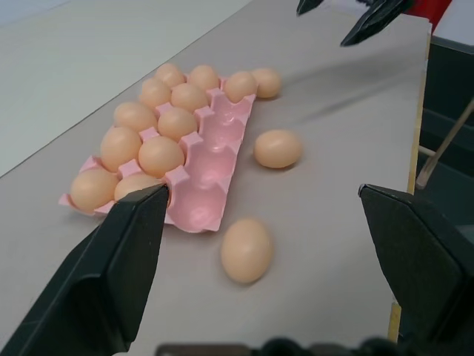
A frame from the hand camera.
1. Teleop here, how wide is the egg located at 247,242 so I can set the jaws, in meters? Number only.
0.037
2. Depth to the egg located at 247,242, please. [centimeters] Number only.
20.5
